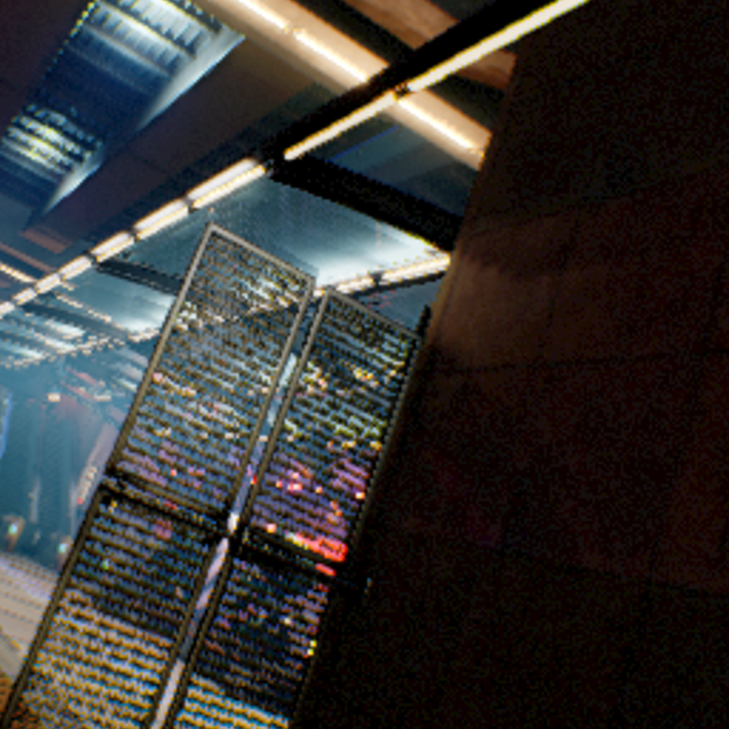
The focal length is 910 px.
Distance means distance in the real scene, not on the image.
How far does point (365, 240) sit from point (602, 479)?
2841cm

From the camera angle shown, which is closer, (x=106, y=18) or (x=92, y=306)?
(x=106, y=18)

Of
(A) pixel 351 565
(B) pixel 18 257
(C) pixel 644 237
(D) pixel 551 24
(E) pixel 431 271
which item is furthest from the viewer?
(B) pixel 18 257

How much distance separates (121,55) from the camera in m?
27.0

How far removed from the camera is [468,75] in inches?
745

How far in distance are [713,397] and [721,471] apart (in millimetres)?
514

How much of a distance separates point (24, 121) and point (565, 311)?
3173cm

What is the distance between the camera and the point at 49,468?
148ft

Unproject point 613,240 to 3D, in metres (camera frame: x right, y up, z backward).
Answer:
(1.91, 1.01, -7.51)

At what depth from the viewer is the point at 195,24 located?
2350cm

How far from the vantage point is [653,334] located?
6.76 meters

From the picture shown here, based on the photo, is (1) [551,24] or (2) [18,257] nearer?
(1) [551,24]

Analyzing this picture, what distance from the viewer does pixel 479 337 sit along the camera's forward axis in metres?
8.40

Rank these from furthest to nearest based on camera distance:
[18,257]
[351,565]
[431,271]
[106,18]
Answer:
[18,257]
[106,18]
[431,271]
[351,565]

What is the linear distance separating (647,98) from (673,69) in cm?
28

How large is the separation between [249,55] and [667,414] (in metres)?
18.1

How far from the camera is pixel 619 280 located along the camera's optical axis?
7.27 metres

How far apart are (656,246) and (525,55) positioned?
370cm

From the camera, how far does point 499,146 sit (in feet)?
31.2

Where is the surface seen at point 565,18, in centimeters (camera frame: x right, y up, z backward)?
(201, 357, -953)

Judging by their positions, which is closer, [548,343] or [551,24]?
[548,343]

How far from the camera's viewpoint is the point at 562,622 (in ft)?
20.8

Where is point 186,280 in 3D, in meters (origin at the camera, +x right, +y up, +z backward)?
(-1.55, 0.74, -7.66)
